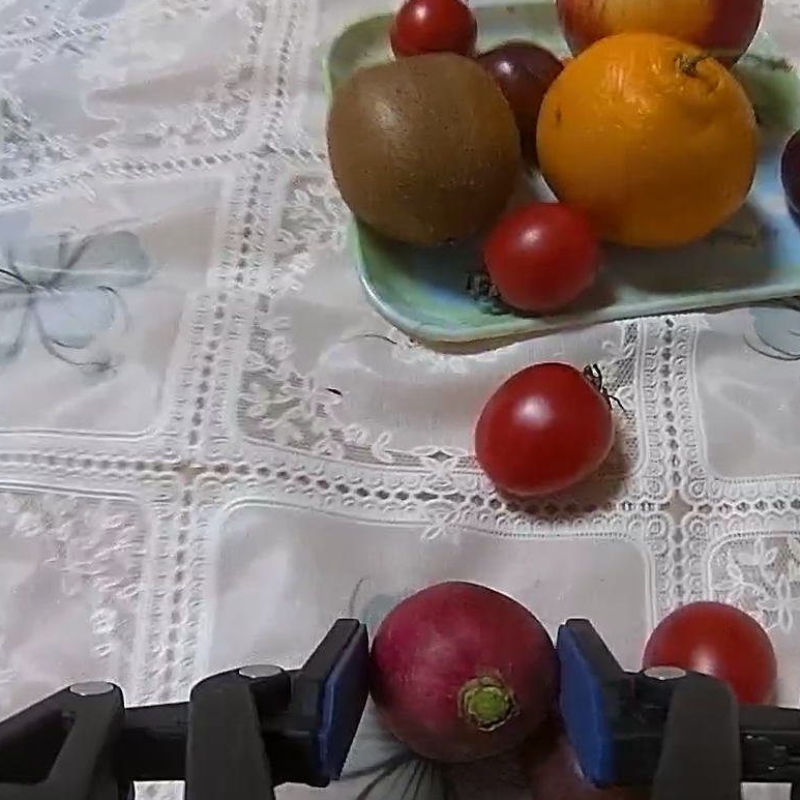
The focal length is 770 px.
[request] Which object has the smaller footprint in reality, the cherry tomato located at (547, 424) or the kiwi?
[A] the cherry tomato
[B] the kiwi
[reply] [A]
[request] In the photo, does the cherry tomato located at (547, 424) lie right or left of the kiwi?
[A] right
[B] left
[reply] [A]
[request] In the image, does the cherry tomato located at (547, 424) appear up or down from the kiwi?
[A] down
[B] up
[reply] [A]
